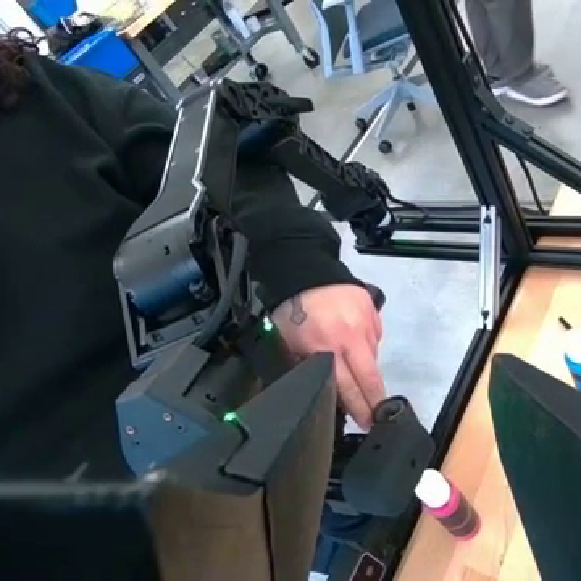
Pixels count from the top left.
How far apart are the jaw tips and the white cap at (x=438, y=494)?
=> about 38.0 centimeters
